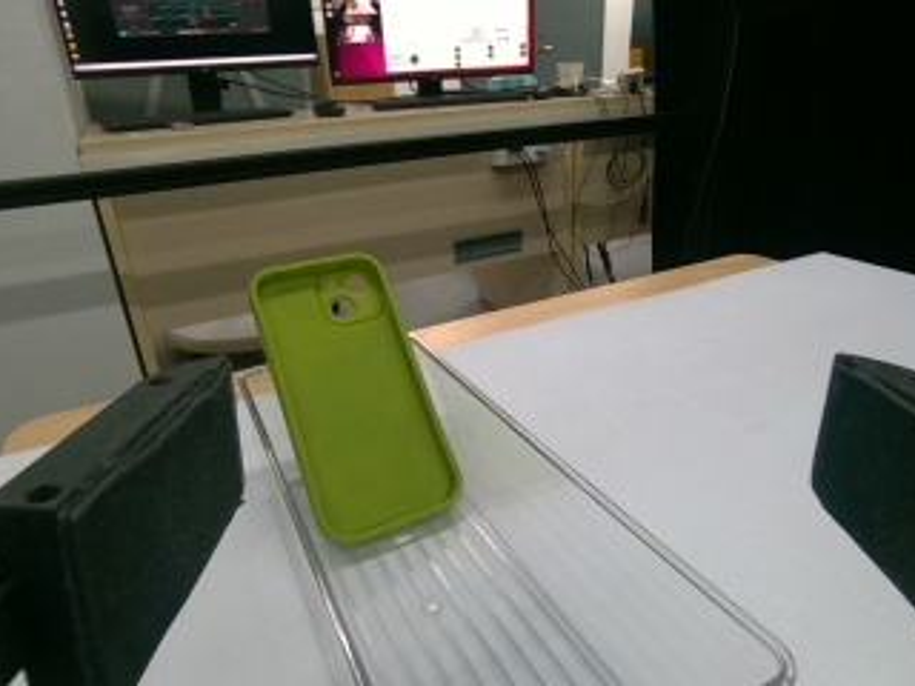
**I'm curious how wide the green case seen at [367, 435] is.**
2.9in.

